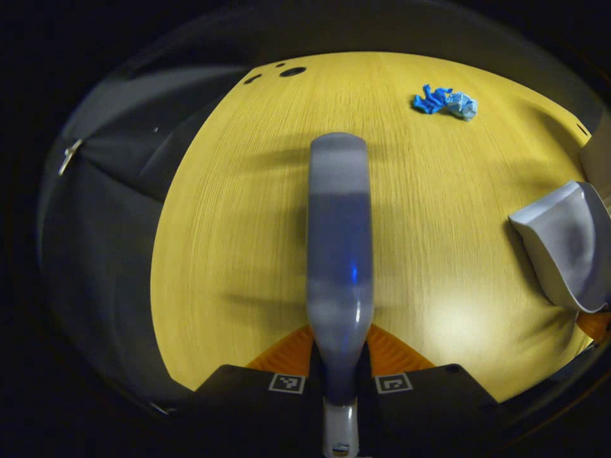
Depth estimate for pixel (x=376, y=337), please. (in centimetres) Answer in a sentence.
Seen from the camera, pixel (x=376, y=337) lies at a depth of 10.4 centimetres.
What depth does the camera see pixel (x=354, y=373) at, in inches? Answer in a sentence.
Looking through the camera, pixel (x=354, y=373) is about 3.4 inches away.
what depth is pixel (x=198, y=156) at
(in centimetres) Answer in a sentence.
Pixel (x=198, y=156) lies at roughly 23.8 centimetres from the camera.
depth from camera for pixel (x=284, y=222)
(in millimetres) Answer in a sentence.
The distance from the camera to pixel (x=284, y=222) is 170 millimetres.
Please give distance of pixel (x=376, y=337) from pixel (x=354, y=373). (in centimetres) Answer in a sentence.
The 3D distance between pixel (x=376, y=337) and pixel (x=354, y=373) comes to 3.0 centimetres.
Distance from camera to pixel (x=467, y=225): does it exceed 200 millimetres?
No.
